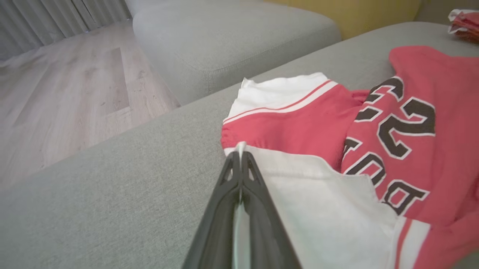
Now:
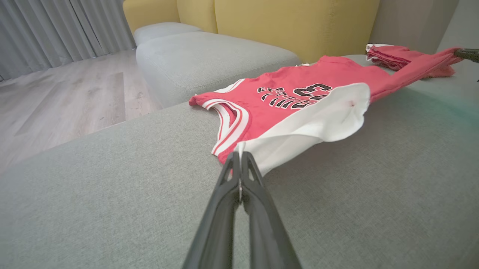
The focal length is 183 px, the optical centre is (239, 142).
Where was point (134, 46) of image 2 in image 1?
[129, 16]
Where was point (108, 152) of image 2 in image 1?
[121, 193]
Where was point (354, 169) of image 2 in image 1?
out of view
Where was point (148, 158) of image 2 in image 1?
[187, 212]
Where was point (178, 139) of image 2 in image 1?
hidden
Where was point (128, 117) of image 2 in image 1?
[132, 101]
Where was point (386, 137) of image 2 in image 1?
out of view
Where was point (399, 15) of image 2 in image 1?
out of view
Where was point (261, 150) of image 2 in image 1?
moved
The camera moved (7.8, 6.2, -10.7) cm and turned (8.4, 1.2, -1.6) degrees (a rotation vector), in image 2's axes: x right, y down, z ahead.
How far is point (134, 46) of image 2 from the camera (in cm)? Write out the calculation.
Same point in image 1: (129, 16)
Lens distortion: too large to triangulate
Depth ≈ 291.6 cm
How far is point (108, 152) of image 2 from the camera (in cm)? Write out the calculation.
Same point in image 1: (121, 193)
Lens distortion: small
Without the rotation = (121, 193) rotated by (-8.4, -1.2, 1.6) degrees = (107, 221)
Disparity in y = 221 − 152 = 69 px
Pixels from centre = 221 − 142 = 79 px
Depth = (focal length × move down − pixels from centre × move ahead) / disparity = (183 × 6.2 − 79 × (-10.7)) / 69 = (1134.6 − (-845.3)) / 69 = 1979.9 / 69 = 28.7 cm
